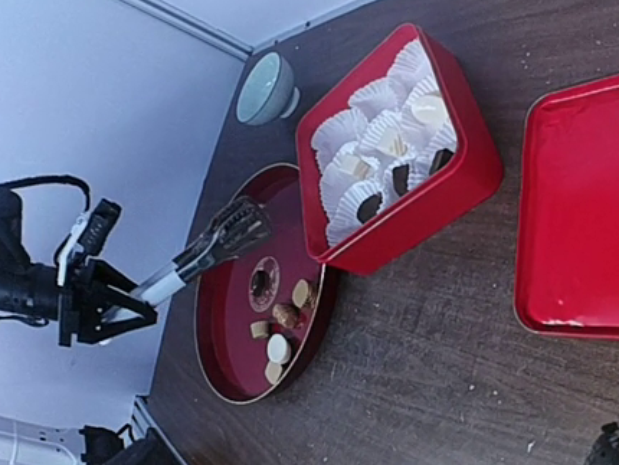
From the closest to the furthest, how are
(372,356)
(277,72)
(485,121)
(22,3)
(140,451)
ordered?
1. (140,451)
2. (485,121)
3. (372,356)
4. (277,72)
5. (22,3)

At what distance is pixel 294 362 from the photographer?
0.481 m

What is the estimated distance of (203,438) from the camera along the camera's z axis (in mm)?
646

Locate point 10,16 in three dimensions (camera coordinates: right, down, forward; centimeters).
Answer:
(-54.9, -37.3, 71.0)

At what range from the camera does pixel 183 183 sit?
0.908 metres

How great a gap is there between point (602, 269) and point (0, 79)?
0.904 metres

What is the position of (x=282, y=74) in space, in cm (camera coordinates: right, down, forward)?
(-3.8, -21.2, 63.4)

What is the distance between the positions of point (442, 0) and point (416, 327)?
1.169 ft

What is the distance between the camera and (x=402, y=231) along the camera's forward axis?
403 mm

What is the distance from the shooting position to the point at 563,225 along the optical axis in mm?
311

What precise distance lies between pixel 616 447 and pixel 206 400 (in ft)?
2.149

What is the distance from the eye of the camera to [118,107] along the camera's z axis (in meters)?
0.834

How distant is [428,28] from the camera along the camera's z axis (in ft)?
1.626

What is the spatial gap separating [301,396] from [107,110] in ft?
2.049

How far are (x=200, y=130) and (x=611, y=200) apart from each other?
77.9 centimetres

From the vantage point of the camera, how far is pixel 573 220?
306 millimetres

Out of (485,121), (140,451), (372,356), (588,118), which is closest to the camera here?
(140,451)

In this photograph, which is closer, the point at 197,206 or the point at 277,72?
the point at 277,72

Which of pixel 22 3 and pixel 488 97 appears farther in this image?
pixel 22 3

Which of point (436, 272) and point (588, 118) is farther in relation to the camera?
point (436, 272)

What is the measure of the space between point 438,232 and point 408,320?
0.080 m

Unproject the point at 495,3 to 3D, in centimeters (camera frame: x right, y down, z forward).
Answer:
(18.1, -22.8, 42.2)

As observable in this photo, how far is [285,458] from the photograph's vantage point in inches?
19.30
